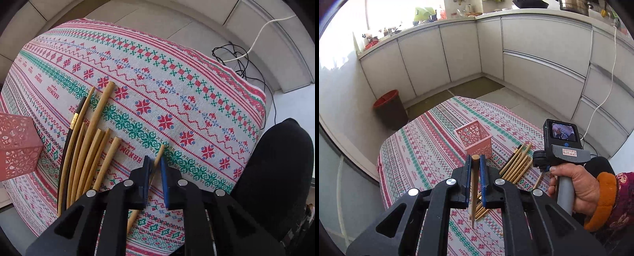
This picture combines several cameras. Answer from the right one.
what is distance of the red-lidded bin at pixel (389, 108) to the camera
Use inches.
30.4 inches
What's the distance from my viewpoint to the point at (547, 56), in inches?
22.8 inches
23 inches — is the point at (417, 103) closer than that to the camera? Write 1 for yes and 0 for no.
0
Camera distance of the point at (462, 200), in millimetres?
64 millimetres
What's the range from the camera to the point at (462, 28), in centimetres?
90.9 centimetres
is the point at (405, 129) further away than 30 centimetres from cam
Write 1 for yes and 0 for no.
1
